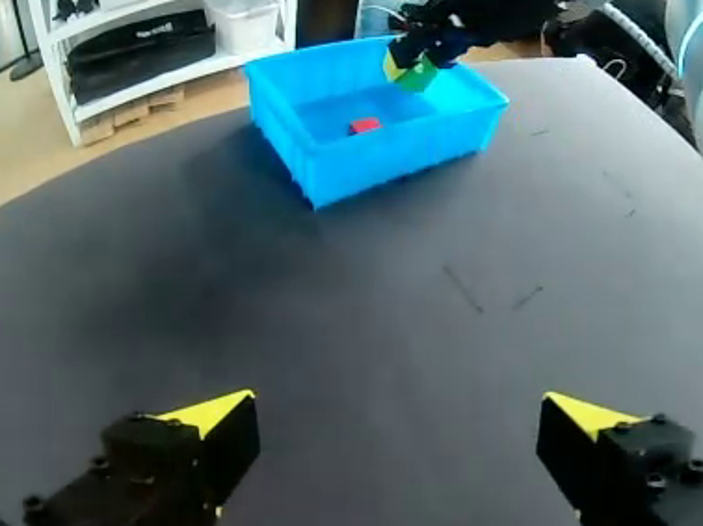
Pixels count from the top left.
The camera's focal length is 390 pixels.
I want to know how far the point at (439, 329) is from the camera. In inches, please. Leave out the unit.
11.2
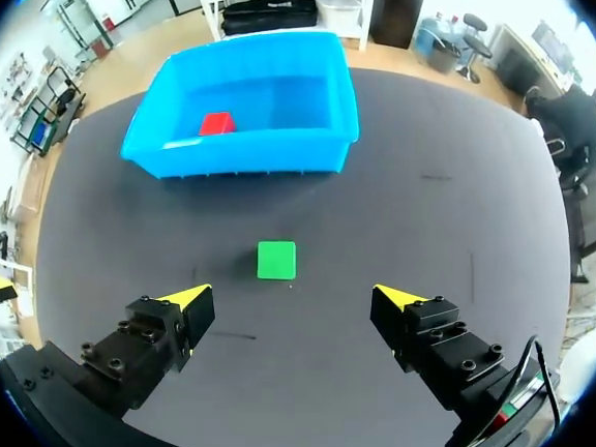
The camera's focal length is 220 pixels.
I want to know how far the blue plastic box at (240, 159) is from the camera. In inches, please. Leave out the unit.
7.4
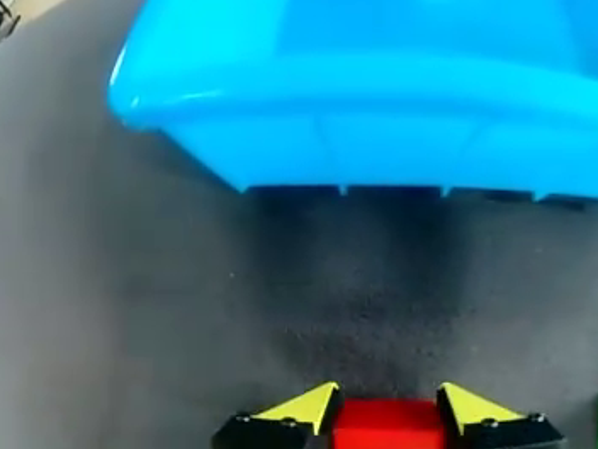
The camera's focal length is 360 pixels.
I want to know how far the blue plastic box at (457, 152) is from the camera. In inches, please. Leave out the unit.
3.2
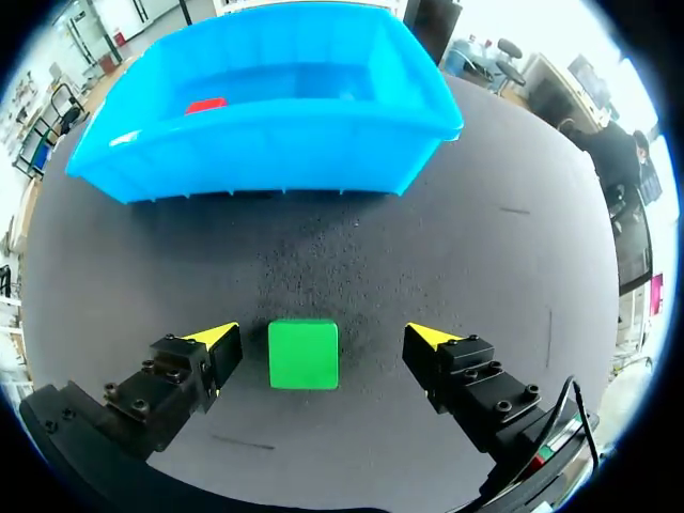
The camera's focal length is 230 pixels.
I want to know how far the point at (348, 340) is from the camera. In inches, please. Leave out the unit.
4.5
